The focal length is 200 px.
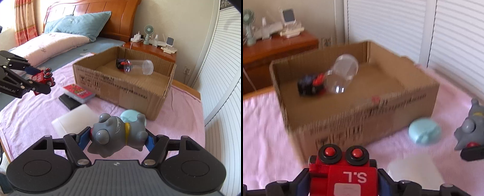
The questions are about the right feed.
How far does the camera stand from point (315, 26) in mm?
1278

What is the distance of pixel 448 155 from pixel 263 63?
85.0 centimetres

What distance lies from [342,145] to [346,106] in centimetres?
10.2

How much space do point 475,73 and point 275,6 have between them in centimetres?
114.2

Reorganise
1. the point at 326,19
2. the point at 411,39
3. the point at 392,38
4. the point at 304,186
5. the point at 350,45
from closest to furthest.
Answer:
the point at 304,186 < the point at 350,45 < the point at 411,39 < the point at 392,38 < the point at 326,19

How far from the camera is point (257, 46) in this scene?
89.1cm

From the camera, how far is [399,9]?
0.848m

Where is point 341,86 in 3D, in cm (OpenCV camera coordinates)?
(-4.1, -2.3, 37.0)

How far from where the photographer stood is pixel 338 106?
1.161 feet

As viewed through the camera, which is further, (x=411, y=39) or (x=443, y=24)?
(x=411, y=39)

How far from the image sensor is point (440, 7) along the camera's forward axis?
61.9 centimetres

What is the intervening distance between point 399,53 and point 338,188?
90.7 cm

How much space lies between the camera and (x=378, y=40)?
3.557 ft

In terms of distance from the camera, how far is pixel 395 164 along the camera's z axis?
0.227m

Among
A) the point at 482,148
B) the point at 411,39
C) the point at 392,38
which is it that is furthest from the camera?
the point at 392,38

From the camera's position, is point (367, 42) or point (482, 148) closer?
point (482, 148)

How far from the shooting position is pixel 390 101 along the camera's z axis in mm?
271

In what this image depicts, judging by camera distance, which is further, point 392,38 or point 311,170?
point 392,38

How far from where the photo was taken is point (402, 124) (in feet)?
1.043

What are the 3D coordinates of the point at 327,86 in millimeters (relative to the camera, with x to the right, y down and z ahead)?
(-68, -22, 371)

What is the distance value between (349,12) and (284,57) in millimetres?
609

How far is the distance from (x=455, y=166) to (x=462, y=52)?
47.1 cm

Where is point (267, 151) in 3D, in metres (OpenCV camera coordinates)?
(-0.154, 0.083, 0.280)
